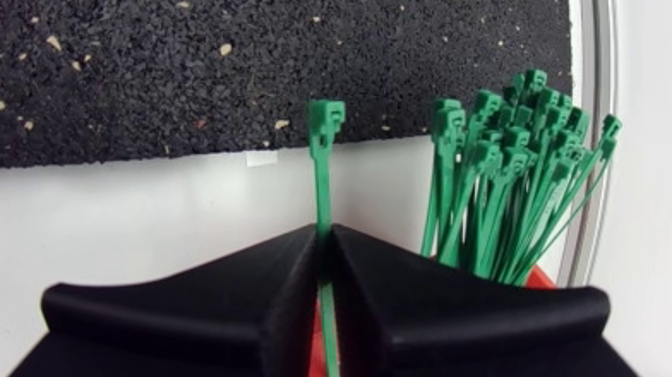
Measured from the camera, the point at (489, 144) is 0.115 meters away.
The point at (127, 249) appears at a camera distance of 0.139 meters.
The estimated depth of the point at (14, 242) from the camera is 0.110 meters.
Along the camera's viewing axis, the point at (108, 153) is 0.119 meters out.
